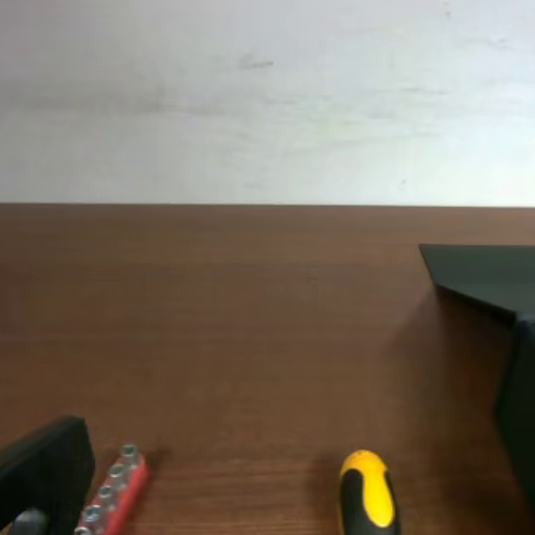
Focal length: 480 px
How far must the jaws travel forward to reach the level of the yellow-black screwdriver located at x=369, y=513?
~86mm
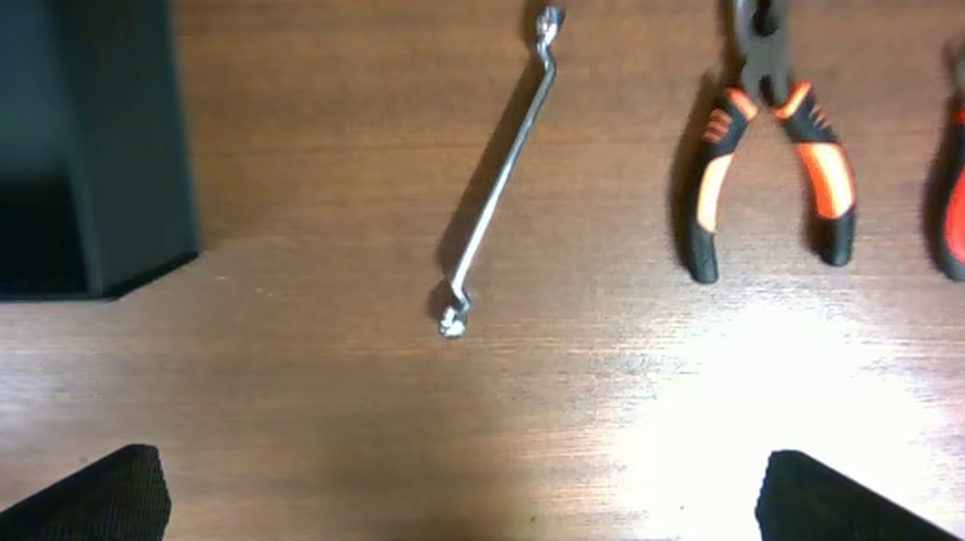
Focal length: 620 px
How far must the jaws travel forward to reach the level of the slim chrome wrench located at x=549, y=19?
~231mm
